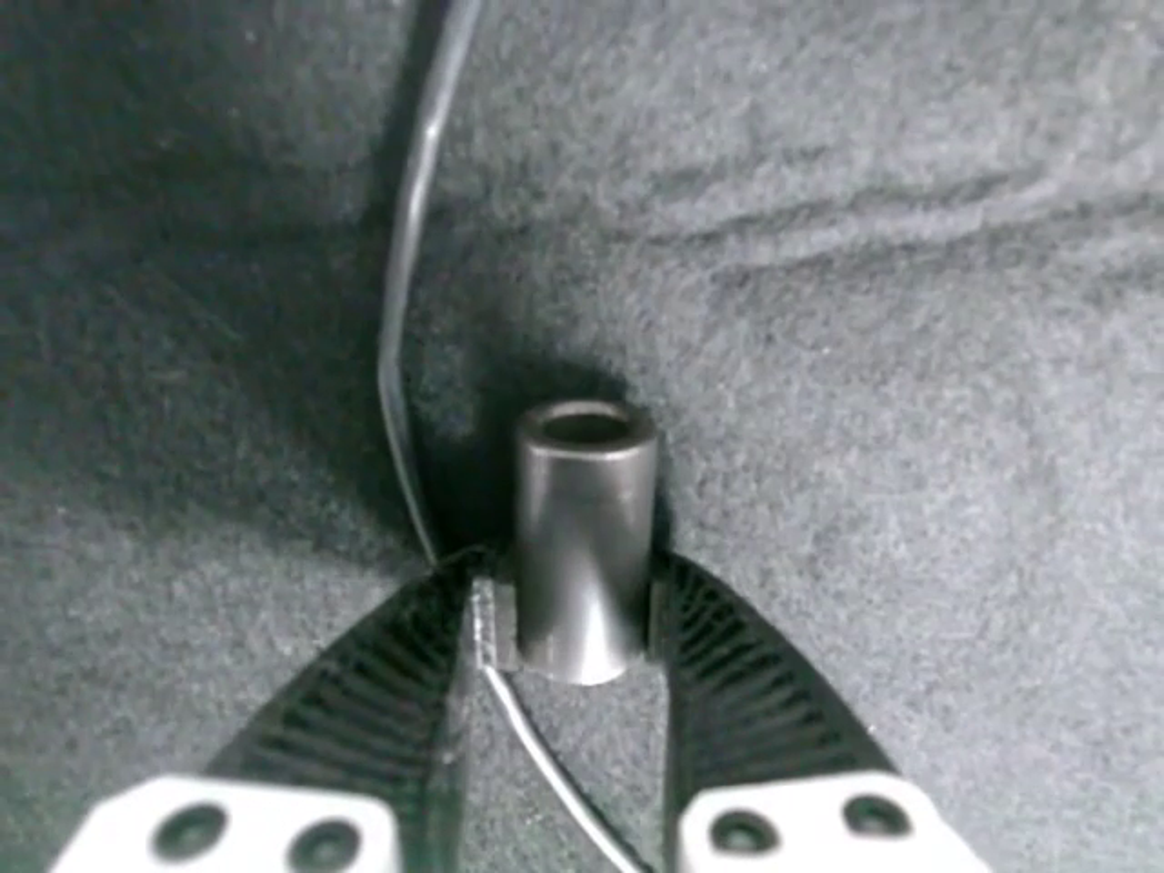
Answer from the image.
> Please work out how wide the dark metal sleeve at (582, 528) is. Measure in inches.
0.8 in
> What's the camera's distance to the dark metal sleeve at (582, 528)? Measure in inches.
4.7 in
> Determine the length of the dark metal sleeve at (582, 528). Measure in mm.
44 mm
